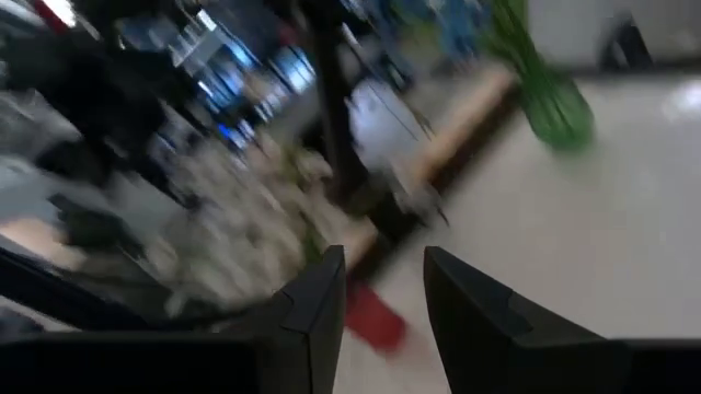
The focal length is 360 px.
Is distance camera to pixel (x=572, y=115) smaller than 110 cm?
yes

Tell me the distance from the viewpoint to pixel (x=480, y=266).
Roughly 47.2 cm.

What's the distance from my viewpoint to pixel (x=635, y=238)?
36.0 cm from the camera.

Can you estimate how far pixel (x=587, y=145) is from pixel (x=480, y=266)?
roughly 22.0 cm

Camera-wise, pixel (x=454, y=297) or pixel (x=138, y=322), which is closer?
Pixel (x=454, y=297) sits closer.

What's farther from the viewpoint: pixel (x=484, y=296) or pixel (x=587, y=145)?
Farther: pixel (x=587, y=145)

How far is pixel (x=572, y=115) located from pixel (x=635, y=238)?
Best guess: 17.4 cm.

